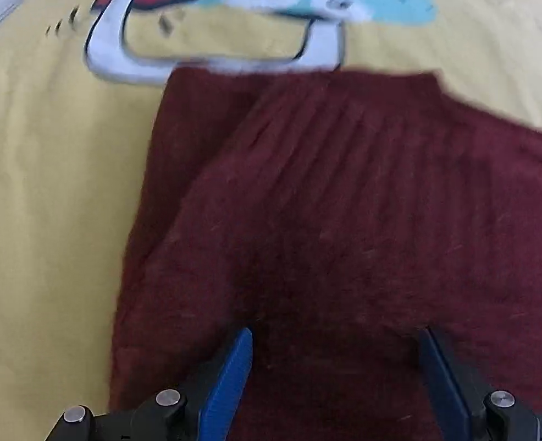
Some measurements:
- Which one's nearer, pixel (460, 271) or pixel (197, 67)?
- Pixel (460, 271).
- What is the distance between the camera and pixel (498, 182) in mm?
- Roughly 163mm.
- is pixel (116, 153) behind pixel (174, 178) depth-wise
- Yes.
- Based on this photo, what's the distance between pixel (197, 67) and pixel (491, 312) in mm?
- Roughly 203mm.
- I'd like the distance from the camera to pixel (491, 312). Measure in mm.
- Roughly 122mm.
